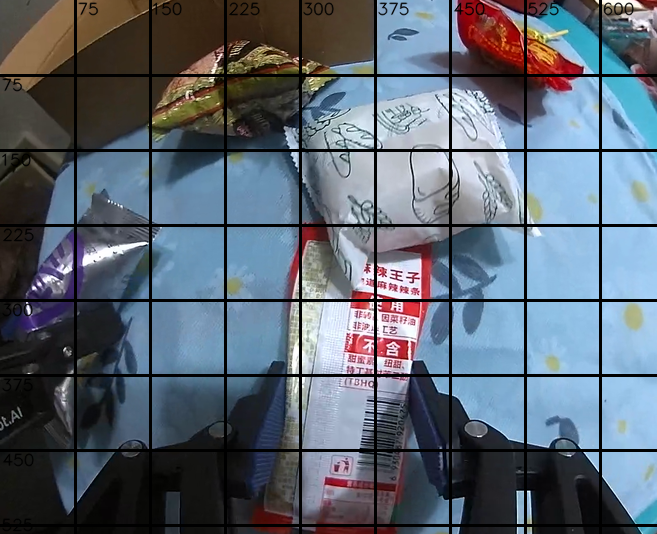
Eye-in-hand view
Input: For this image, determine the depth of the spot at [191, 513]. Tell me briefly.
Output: About 44 mm from the camera.
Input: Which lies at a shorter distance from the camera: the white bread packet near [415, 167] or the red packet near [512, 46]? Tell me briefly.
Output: The white bread packet is nearer the lens.
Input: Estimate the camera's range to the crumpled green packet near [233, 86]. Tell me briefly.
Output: 126 mm from the camera.
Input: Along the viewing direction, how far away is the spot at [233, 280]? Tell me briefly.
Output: Around 136 mm.
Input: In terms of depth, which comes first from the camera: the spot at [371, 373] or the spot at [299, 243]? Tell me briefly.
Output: The spot at [371, 373] is closer to the camera.
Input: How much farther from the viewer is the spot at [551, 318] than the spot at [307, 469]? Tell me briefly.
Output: I'd say 21 mm.
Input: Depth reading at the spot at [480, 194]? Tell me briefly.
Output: I'd estimate 97 mm.
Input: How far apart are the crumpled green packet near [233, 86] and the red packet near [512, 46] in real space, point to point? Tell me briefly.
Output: Around 168 mm.
